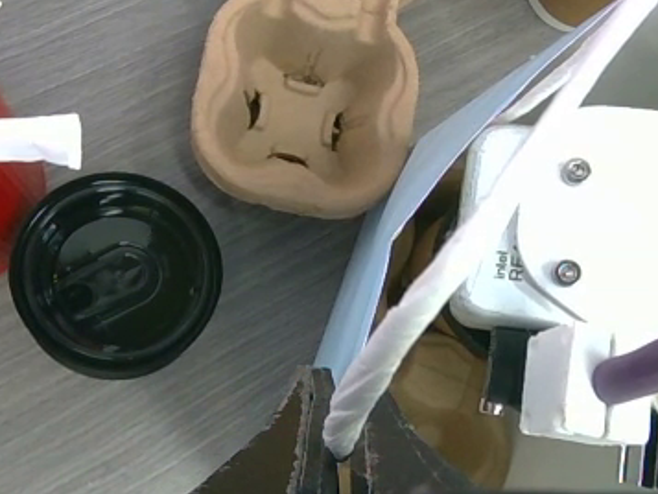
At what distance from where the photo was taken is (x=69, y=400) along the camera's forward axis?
36.8 cm

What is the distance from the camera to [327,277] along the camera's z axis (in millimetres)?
407

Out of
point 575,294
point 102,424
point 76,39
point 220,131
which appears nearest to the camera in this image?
point 575,294

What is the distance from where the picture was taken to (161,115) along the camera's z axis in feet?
1.307

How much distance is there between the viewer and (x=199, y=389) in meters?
0.383

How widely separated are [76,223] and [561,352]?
9.87 inches

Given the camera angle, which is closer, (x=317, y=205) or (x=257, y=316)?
(x=317, y=205)

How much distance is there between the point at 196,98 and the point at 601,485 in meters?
0.251

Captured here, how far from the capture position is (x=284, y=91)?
1.285ft

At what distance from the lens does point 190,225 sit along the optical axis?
0.333 metres

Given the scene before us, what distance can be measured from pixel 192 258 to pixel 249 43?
0.120 meters

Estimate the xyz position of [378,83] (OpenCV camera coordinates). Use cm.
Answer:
(2.6, -8.3, 37.6)

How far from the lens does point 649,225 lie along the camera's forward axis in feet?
0.448

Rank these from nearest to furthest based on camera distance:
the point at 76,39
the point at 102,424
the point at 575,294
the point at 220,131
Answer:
1. the point at 575,294
2. the point at 220,131
3. the point at 102,424
4. the point at 76,39

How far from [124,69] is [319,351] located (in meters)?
0.183

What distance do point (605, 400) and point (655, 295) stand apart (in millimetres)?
27

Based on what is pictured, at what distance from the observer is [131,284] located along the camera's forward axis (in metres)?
0.330

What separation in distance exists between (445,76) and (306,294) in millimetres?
157

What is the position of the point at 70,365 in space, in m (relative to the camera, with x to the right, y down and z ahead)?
(-0.111, 0.052, 0.313)

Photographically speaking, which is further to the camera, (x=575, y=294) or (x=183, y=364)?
(x=183, y=364)

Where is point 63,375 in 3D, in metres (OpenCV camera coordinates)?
(-0.135, 0.065, 0.369)

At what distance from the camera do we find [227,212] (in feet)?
1.309

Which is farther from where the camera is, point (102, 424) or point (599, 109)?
point (102, 424)
